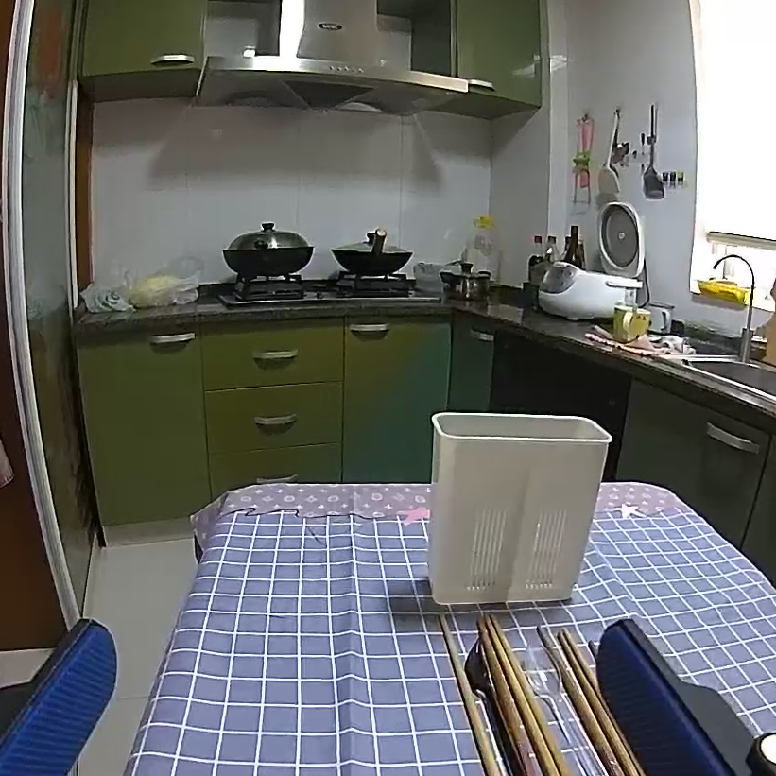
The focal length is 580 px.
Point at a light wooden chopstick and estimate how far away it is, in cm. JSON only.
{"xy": [466, 693], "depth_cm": 39.6}
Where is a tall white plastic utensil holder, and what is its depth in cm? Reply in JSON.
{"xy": [513, 479], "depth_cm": 45.2}
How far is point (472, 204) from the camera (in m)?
2.44
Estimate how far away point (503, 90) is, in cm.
189.1
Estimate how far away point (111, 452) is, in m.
1.82
